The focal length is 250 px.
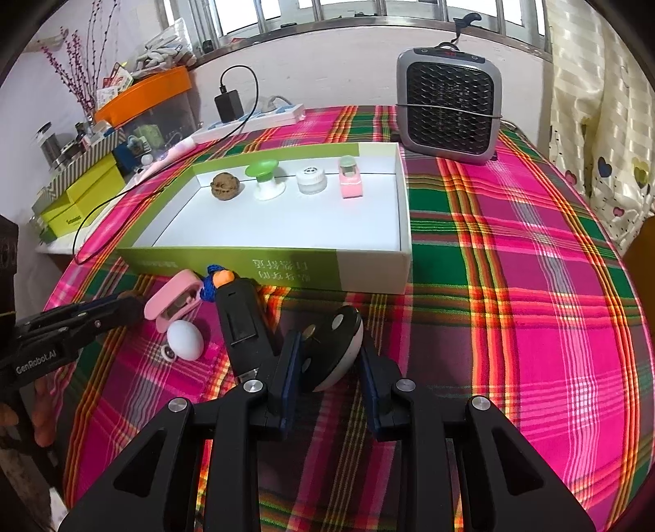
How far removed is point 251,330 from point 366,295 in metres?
0.068

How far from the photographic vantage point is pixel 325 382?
0.312 feet

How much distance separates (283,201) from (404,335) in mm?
161

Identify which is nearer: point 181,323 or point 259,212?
point 181,323

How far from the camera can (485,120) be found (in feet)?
0.604

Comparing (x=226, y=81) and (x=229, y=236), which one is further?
(x=226, y=81)

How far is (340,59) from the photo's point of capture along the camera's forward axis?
41.0 centimetres

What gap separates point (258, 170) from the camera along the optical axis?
8.43 inches

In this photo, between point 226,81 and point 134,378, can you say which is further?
point 226,81

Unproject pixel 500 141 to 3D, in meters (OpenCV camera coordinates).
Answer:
(0.282, -0.214, 0.291)

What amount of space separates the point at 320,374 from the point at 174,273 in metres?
0.149

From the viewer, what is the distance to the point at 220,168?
0.257m

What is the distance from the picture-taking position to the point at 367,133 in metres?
0.321

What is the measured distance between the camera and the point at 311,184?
0.215 meters

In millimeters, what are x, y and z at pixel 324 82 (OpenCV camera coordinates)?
(-3, -445, 461)

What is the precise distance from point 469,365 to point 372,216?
0.425 feet

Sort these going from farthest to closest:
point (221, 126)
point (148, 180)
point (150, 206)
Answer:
point (221, 126), point (148, 180), point (150, 206)

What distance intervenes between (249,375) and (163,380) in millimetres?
76

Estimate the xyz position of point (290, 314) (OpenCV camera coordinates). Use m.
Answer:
(-0.021, 0.024, 0.146)

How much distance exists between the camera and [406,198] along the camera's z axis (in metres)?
0.144

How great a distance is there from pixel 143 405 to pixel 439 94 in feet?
1.192

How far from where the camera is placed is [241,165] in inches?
9.85

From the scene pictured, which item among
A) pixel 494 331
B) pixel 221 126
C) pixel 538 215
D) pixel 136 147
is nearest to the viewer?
pixel 494 331
